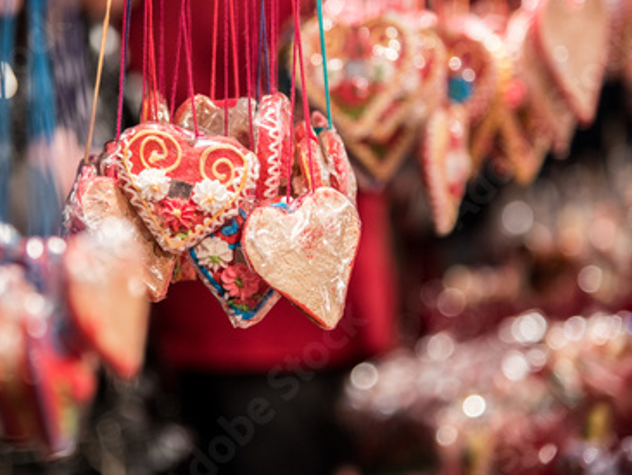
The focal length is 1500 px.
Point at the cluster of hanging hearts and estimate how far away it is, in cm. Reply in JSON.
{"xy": [232, 204], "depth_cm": 97.3}
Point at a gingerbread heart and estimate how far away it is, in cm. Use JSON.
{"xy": [109, 294], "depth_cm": 95.6}
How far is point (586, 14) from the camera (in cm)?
139.1
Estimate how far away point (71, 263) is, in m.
0.969
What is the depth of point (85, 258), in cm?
96.3
